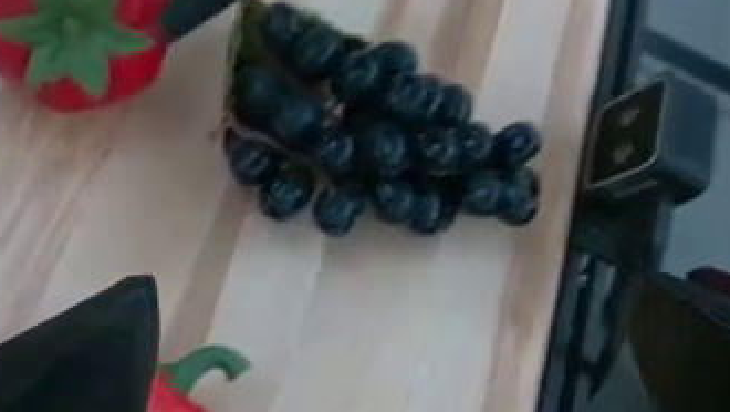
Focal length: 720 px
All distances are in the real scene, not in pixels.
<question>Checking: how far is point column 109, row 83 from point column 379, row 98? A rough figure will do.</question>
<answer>89 millimeters</answer>
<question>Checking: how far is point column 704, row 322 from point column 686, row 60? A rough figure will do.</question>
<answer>1642 millimeters</answer>
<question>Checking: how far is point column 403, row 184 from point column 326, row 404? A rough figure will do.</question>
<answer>82 millimeters</answer>
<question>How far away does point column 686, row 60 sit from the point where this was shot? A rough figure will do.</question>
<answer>1562 millimeters</answer>
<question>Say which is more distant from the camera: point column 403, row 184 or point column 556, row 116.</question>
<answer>point column 556, row 116</answer>
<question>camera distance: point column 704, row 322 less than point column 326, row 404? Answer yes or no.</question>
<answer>yes</answer>
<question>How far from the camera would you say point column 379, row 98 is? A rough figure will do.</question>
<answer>243 millimeters</answer>
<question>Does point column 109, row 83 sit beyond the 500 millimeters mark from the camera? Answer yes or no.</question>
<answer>no</answer>
